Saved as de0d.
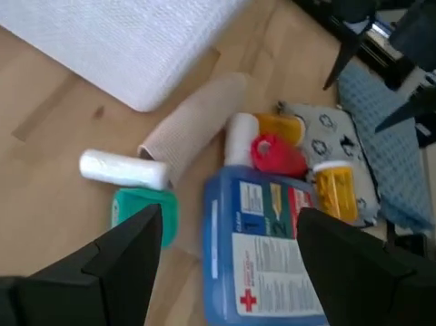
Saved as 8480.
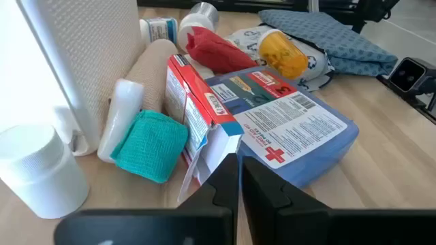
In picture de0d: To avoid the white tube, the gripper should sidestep right.
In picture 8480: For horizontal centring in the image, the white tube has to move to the right.
